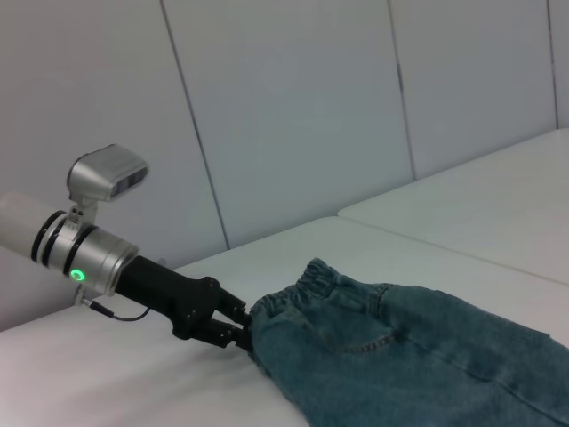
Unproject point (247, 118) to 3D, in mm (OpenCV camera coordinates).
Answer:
(-70, -158, 883)

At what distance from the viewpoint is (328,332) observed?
1.777 ft

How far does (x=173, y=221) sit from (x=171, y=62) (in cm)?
24.6

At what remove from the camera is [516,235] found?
708 millimetres

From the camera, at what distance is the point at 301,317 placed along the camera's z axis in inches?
21.74

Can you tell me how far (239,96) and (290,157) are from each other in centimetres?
13.8

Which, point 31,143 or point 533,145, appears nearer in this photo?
point 31,143

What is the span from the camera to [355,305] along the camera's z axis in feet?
1.819

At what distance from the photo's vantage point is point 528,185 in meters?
0.891

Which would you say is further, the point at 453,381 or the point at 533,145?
the point at 533,145

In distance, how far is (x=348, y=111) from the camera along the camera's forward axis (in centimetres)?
95.7

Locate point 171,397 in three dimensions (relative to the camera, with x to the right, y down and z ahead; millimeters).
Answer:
(-115, 176, 524)

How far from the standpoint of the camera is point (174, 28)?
2.649ft

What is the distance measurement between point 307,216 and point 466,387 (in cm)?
55.9

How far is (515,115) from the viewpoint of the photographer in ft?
3.687

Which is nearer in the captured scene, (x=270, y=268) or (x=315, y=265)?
(x=315, y=265)

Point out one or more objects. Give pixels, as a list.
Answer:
- elastic band (307, 283)

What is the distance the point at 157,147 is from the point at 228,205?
0.151 m
